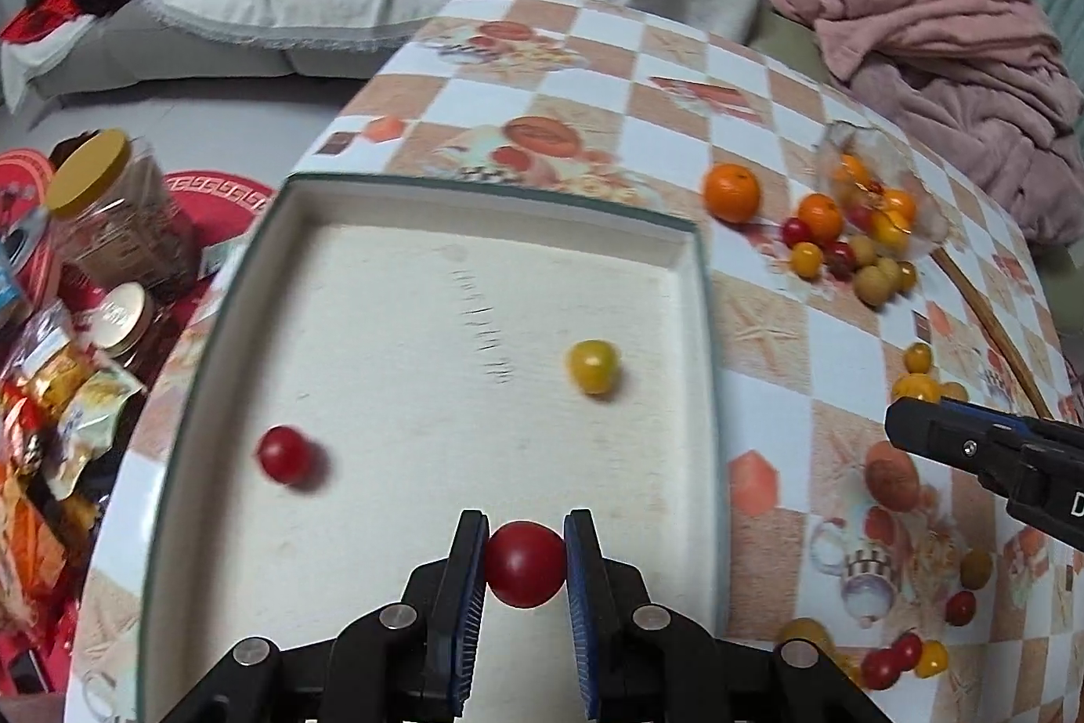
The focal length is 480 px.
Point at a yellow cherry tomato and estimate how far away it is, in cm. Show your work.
Pixel: (594, 358)
Edges: (592, 340), (592, 395)
Size in the image = 395 - 340 = 55 px
Actual size ≈ 2.3 cm
Depth = focal length * actual size / size in the image = 480 * 2.3 / 55 = 20.1 cm
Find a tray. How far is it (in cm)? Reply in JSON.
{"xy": [402, 319], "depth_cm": 21.5}
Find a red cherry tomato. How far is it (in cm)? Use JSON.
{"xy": [524, 556], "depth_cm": 10.7}
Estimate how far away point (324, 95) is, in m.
1.07
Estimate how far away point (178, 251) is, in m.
0.40
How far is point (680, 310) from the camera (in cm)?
23.6
